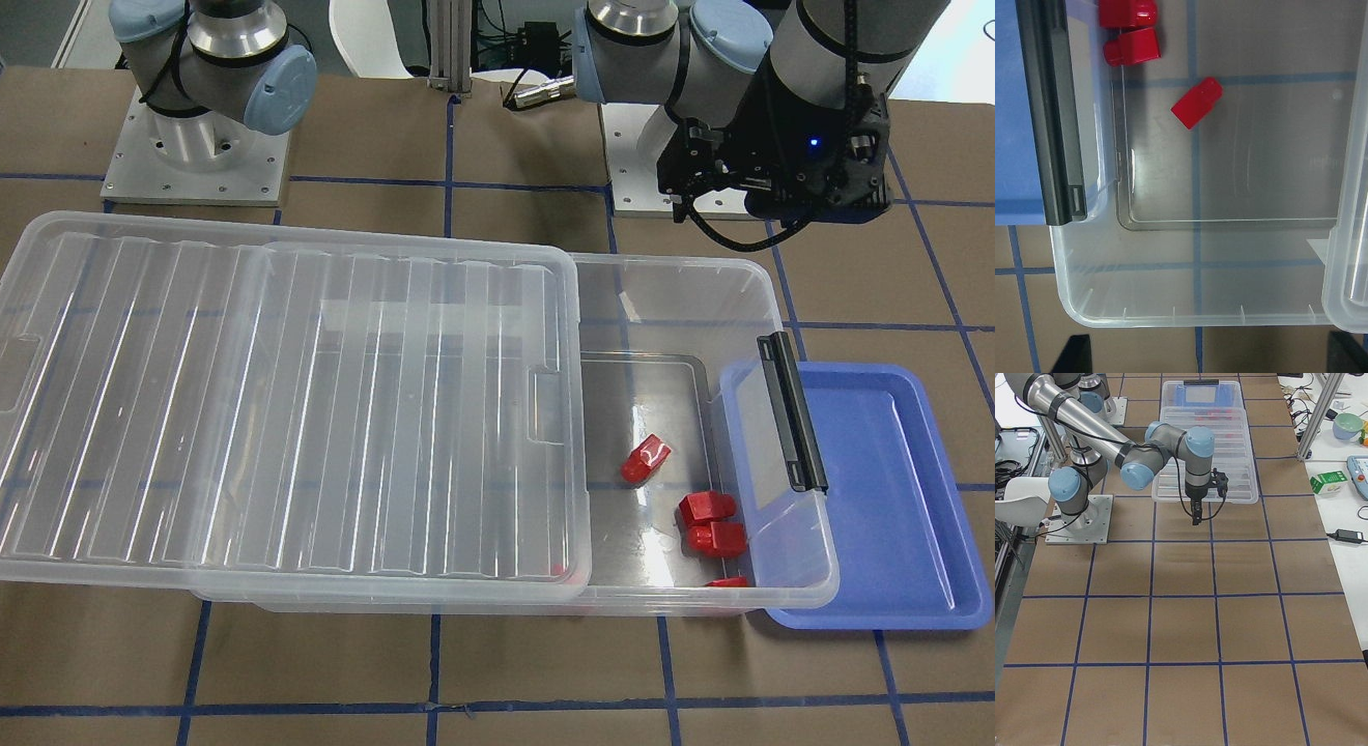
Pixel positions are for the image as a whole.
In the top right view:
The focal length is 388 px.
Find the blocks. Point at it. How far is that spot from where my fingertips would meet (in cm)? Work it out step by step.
Where the fingertips would meet: pixel (1206, 341), depth ≈ 16.0 cm
Blocks: pixel (1197, 101), depth ≈ 41.2 cm
Forward = object depth - fingertip depth = 41.2 - 16.0 = 25.2 cm
Right of the fingertips ≈ 1.0 cm
Down from the fingertips ≈ -16.5 cm
Distance = √(forward² + right² + down²) = √(25.2² + 1.0² + (-16.5)²) = 30.1 cm
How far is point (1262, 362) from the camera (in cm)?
56.3
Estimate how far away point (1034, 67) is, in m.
0.273
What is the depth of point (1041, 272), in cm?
52.0
